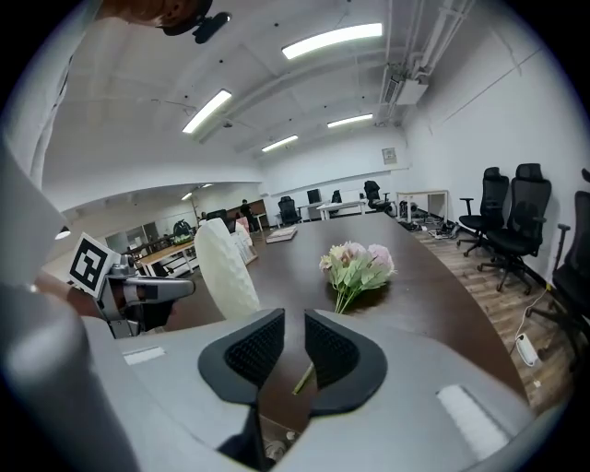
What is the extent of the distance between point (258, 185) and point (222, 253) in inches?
241.91

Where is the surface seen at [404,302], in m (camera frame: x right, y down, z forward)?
(0.196, 0.114, 0.200)

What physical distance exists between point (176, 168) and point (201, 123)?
4.096ft

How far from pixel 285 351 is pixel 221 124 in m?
4.224

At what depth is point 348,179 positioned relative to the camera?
449.9cm

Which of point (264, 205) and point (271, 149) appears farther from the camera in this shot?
point (264, 205)

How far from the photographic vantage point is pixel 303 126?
11.784ft

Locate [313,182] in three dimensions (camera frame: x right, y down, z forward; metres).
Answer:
(0.707, -2.152, 4.957)

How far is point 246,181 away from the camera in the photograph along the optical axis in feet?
15.393

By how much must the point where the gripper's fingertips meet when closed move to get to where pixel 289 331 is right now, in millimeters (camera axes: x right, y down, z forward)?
(-2, 105, 109)

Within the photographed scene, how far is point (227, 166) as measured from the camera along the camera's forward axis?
3.934m

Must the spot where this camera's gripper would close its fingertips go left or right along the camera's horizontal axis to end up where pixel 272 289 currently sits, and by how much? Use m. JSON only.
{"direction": "left", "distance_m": 0.053}

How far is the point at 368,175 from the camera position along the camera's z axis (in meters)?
4.194

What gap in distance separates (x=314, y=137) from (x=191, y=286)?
17.755 feet

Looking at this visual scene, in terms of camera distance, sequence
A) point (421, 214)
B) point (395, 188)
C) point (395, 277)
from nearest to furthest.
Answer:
1. point (395, 277)
2. point (421, 214)
3. point (395, 188)

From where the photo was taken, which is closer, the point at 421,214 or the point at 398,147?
the point at 421,214

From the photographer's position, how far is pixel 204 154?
320.1 centimetres

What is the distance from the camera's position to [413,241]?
0.408 metres

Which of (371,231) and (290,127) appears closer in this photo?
(371,231)

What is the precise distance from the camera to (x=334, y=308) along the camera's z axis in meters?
0.243

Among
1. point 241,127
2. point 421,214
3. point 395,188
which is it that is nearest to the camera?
point 421,214

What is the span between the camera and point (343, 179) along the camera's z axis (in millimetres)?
4568

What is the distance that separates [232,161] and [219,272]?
203.25 inches

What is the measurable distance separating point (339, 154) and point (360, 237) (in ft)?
15.943

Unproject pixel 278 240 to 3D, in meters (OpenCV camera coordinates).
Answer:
(-0.095, 0.003, 0.813)

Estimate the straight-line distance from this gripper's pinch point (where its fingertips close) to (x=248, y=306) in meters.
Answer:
0.135

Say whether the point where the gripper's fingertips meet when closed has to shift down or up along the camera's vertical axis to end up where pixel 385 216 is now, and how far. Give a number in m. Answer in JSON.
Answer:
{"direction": "up", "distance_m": 0.212}
